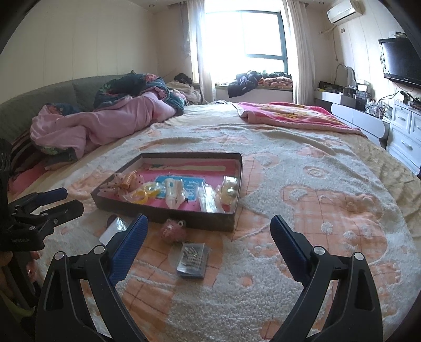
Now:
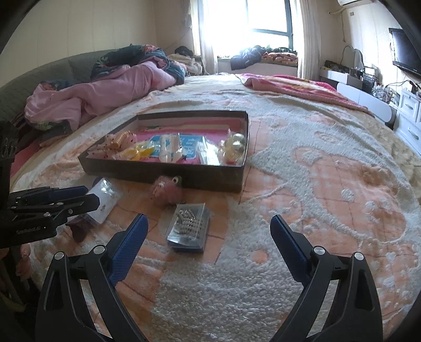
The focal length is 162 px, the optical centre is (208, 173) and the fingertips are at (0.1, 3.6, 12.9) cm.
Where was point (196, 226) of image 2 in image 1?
[198, 260]
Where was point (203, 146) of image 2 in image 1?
[202, 191]
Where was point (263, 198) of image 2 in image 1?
[251, 235]
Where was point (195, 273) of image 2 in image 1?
[198, 293]
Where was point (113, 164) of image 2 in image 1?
[124, 203]
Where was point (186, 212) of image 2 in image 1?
[190, 249]
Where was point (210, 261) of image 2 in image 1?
[209, 284]
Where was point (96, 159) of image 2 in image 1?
[108, 198]
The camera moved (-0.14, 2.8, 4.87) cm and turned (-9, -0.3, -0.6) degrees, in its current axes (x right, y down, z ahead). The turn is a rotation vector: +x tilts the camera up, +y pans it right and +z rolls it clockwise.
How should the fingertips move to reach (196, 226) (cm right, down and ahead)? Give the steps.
Same point in image 1: (198, 260)
Lens distortion: too large to triangulate
Depth ≈ 13.0 cm
Right of the camera ≈ -1.0 cm
Down from the camera ≈ 4.5 cm
From the fingertips = (right, down, depth) − fingertips = (-1.0, 4.5, 13.0) − (0.1, 3.6, 12.9) = (-1.1, 0.9, 0.1) cm
Between the fingers? yes
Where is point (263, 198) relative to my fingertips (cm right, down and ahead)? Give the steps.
Same point in image 1: (251, 235)
Lens distortion: too large to triangulate
Depth ≈ 18.3 cm
Right of the camera ≈ 6.5 cm
Down from the camera ≈ 3.0 cm
From the fingertips = (right, down, depth) − fingertips = (6.5, 3.0, 18.3) − (0.1, 3.6, 12.9) = (6.4, -0.6, 5.4) cm
Between the fingers? no
